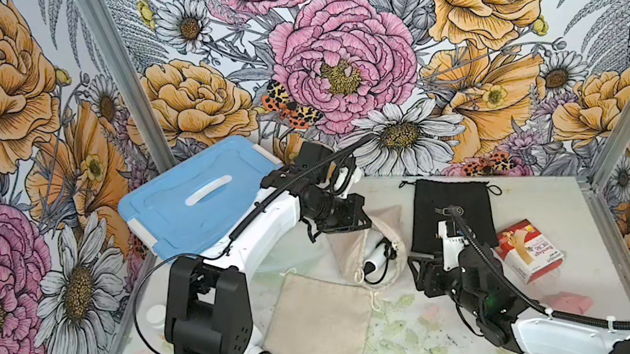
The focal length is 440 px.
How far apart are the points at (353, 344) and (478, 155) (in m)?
0.633
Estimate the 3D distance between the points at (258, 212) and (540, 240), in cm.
71.1
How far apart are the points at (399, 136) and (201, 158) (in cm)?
50.0
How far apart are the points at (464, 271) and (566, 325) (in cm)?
17.7
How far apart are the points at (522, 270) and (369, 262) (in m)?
0.361
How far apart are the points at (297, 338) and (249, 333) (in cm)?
36.3
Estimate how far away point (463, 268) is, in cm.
71.0
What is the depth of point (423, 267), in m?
0.816
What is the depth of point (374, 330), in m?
0.949
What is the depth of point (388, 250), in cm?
96.2
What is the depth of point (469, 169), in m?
1.270
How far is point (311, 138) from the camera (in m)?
1.187
